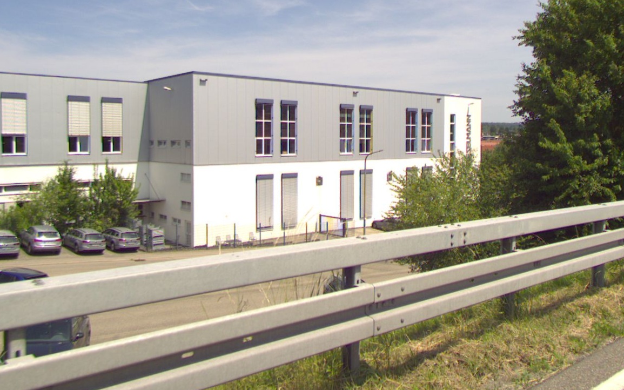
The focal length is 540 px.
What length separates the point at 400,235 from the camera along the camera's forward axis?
2186 centimetres

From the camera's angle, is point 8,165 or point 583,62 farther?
point 8,165

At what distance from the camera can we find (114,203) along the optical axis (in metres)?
42.5

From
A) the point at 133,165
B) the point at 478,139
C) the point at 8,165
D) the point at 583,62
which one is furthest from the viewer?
the point at 478,139

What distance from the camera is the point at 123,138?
5265 centimetres

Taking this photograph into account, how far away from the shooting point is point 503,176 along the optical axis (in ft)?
62.5

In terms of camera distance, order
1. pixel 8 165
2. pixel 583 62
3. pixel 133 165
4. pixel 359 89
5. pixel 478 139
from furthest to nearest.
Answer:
pixel 478 139 → pixel 359 89 → pixel 133 165 → pixel 8 165 → pixel 583 62

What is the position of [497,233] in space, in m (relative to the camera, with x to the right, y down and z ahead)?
(7.23, 1.42, 20.99)

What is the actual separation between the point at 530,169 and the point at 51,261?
92.2 ft

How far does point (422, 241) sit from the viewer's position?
2178 centimetres

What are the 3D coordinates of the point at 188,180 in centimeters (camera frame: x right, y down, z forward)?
(-1101, -124, 4788)

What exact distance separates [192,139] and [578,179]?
3480 centimetres

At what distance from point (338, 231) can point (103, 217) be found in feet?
79.7

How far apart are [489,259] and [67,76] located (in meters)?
43.2

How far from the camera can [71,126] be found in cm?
4934

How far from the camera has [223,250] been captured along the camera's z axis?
4175cm

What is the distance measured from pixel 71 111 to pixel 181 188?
1238 centimetres

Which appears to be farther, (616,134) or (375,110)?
(375,110)

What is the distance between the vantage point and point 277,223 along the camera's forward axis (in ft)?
175

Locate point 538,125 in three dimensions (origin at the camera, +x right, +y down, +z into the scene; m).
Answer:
(8.81, -2.60, 20.69)

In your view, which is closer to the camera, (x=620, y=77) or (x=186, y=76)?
(x=620, y=77)

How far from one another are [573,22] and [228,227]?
118 ft

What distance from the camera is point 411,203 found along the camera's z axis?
19.9 m
